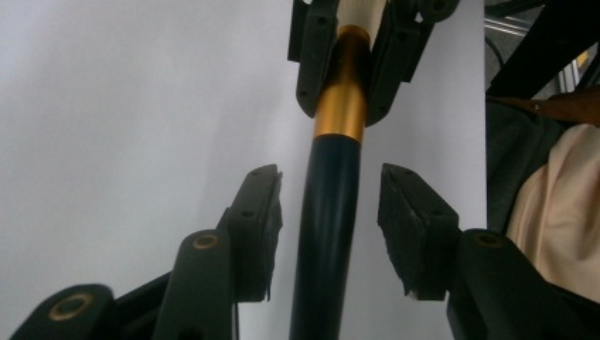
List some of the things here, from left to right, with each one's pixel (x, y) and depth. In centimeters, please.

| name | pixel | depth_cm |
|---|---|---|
| dark green cloth | [520, 142] | 27.3 |
| beige cloth | [555, 220] | 22.5 |

